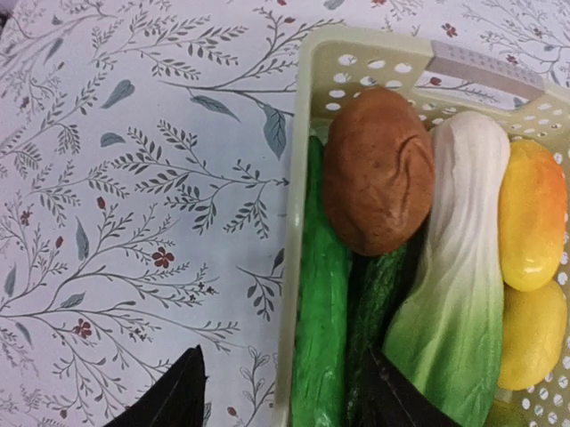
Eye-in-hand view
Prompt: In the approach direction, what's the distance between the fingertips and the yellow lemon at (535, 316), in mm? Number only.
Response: 27

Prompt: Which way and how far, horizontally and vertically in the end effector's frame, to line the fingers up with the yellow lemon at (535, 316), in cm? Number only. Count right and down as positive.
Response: 15.0, 2.5

